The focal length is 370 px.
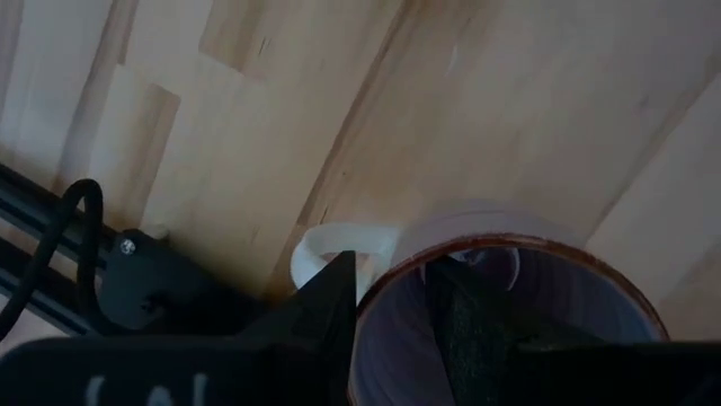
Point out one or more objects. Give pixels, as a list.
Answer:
- white handle (327, 244)

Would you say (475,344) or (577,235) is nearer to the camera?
(475,344)

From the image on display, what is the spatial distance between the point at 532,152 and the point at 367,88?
0.089 metres

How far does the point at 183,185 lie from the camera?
0.222m

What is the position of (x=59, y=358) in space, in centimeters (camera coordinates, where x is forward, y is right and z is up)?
(3.4, -2.8, -1.4)

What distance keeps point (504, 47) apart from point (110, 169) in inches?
9.47

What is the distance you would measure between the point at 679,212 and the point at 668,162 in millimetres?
26

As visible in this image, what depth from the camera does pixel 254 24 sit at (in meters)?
0.191

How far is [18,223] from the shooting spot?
239 mm

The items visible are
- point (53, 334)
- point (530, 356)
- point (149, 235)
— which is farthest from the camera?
point (53, 334)

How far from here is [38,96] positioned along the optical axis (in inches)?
8.95

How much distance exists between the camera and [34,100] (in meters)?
0.229

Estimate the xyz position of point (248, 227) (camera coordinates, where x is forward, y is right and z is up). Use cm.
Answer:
(22.1, -6.9, -1.3)

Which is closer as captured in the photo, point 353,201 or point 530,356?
point 530,356

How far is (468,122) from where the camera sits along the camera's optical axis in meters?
0.184

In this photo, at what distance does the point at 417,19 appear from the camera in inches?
6.94

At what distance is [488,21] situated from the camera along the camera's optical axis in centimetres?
17.1
